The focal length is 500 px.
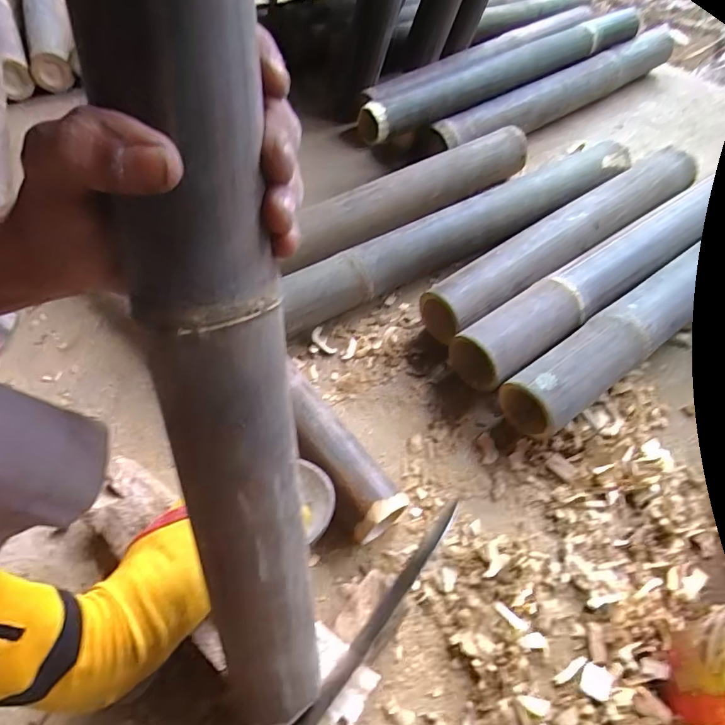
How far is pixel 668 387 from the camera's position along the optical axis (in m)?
0.556

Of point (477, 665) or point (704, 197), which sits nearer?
point (477, 665)

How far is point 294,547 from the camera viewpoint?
0.260 m

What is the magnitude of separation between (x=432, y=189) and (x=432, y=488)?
0.390 m

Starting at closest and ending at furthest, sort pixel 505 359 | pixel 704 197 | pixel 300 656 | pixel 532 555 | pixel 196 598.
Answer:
pixel 300 656
pixel 196 598
pixel 532 555
pixel 505 359
pixel 704 197

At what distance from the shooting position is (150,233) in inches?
6.84

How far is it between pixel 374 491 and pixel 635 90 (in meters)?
0.821

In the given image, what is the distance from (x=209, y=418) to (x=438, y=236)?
47.5 centimetres

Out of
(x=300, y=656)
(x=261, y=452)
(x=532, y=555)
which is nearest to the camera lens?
(x=261, y=452)

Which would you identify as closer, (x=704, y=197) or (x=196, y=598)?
(x=196, y=598)

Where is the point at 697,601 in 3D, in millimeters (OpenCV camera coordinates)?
(290, 207, 434)

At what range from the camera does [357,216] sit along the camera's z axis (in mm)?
639

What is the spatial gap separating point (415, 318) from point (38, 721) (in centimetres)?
51.8

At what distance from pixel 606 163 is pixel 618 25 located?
0.316 meters

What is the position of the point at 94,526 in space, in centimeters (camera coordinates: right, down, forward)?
(-24.5, 15.0, 45.9)

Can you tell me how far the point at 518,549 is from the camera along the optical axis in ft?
1.500

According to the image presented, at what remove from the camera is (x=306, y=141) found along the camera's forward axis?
850mm

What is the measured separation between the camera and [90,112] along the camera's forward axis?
0.145 metres

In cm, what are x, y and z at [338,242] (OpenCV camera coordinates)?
(-2.9, -14.9, 62.2)

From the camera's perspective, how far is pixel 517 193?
644 mm

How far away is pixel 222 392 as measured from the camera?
0.199 m

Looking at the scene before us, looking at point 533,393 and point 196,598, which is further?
point 533,393

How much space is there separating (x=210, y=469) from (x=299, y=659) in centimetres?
15.4
